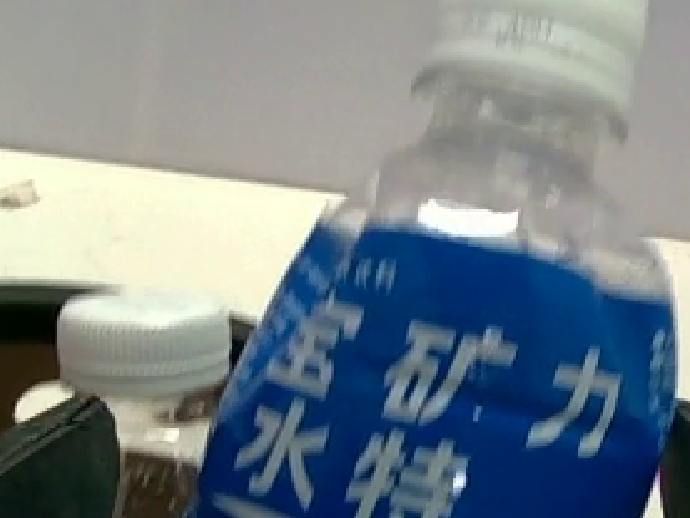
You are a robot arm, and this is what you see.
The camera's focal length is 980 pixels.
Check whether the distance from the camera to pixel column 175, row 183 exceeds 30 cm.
Yes.
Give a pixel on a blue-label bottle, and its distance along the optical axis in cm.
column 439, row 474, 10.8 cm
